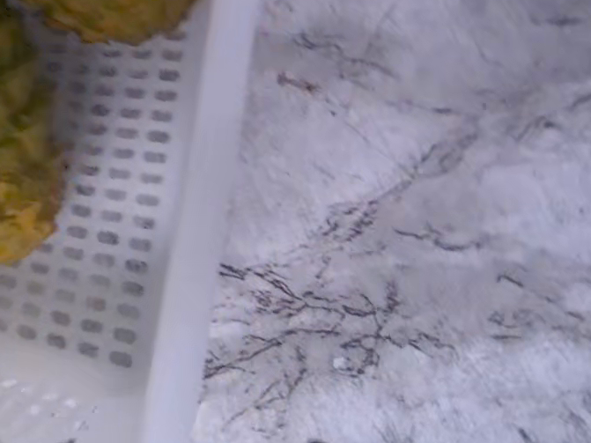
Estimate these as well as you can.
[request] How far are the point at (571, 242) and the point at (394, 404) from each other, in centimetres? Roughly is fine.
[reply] 9 cm
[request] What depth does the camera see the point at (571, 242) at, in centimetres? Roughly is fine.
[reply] 26 cm
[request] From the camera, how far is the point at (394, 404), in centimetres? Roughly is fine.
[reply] 26 cm
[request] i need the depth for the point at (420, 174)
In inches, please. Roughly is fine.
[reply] 11 in
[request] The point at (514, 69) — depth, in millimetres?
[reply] 274 mm
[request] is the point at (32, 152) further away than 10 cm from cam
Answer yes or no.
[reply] Yes
